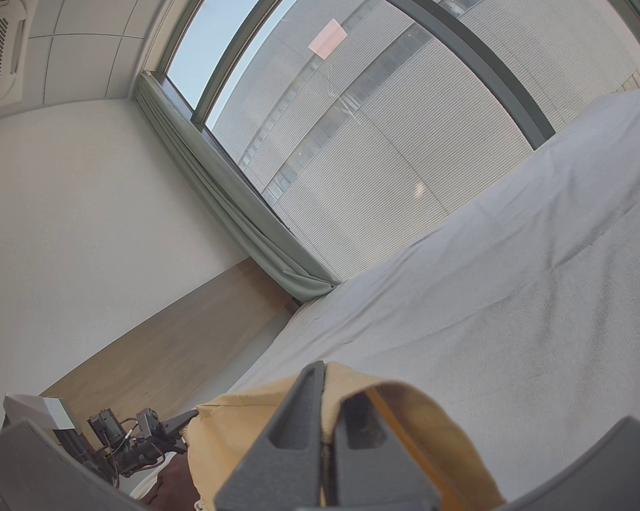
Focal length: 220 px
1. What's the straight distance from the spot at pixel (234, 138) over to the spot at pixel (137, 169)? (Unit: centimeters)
They're about 70.8 centimeters apart.
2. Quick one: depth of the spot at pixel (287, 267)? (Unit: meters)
The spot at pixel (287, 267) sits about 1.277 meters away.
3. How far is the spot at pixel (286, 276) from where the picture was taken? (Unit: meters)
Estimated at 1.278 meters.
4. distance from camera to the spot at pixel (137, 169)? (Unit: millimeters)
1157 millimeters.
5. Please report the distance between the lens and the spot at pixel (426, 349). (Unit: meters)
Looks like 0.320 meters.
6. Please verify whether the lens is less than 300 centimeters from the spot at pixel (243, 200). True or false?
True
